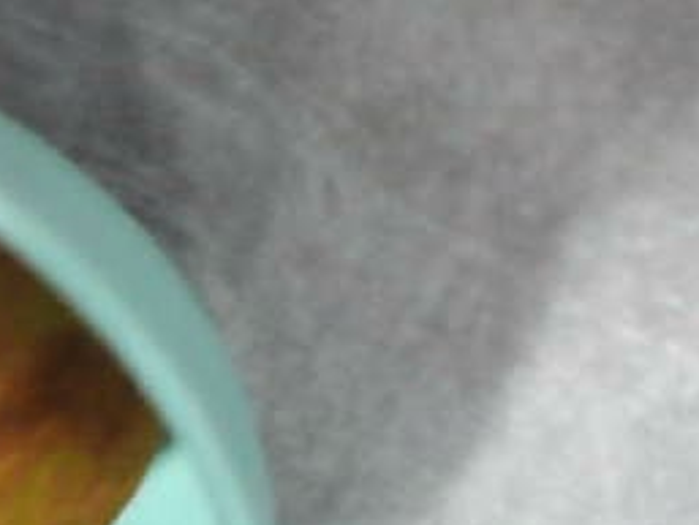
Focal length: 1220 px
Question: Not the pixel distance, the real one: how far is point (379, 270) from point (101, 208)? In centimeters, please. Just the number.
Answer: 4.5

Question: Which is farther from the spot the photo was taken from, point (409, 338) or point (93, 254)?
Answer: point (409, 338)

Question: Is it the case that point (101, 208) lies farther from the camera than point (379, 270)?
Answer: No.

